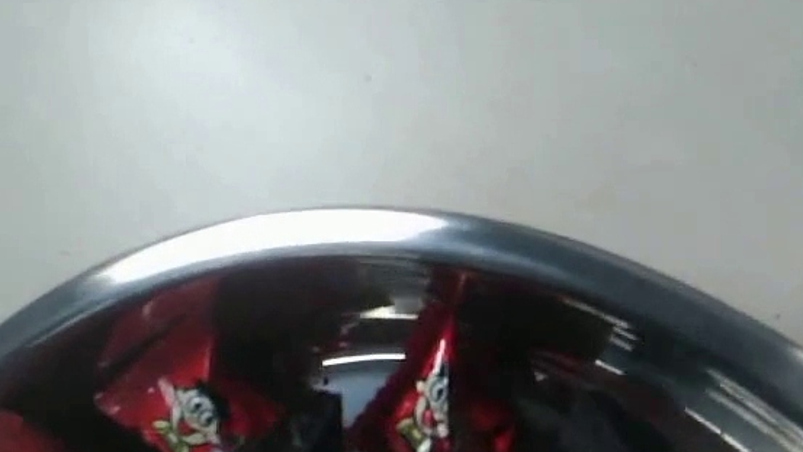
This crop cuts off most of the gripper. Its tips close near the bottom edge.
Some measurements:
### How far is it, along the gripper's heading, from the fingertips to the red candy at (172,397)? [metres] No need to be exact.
around 0.02 metres

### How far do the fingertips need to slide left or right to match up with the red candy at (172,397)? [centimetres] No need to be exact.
left: 6 centimetres

